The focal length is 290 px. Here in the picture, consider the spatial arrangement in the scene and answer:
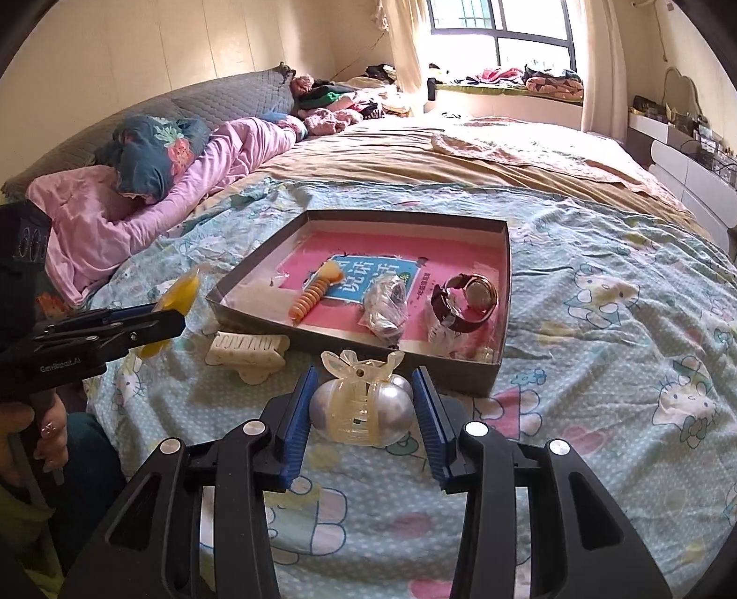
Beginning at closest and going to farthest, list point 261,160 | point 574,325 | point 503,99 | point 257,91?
point 574,325 → point 261,160 → point 257,91 → point 503,99

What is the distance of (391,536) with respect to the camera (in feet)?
0.42

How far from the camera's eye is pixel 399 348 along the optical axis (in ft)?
0.81

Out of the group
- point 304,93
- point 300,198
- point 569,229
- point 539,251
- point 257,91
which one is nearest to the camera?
point 539,251

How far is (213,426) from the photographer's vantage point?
201mm

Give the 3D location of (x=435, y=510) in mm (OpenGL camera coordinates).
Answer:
(41, -127, -137)

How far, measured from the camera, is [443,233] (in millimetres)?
370

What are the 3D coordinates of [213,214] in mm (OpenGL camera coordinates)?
(-398, 220, -642)

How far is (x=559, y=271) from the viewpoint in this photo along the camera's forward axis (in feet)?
0.93

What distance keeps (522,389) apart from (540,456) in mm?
150

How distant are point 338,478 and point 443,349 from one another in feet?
0.42

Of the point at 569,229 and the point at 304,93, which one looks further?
the point at 304,93

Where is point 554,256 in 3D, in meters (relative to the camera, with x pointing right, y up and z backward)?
(0.237, 0.056, -0.309)

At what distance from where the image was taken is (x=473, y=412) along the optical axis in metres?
0.19

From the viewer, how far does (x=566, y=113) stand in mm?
1695

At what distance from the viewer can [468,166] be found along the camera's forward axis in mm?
618

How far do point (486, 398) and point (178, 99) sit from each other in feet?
6.38

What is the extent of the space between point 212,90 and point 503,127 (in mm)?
1718

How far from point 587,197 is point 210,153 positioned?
1.08 metres

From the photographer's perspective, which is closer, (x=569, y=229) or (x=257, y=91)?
(x=569, y=229)

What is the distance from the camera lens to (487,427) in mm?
75

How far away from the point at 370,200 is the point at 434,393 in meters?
0.49

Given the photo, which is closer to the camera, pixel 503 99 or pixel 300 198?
pixel 300 198
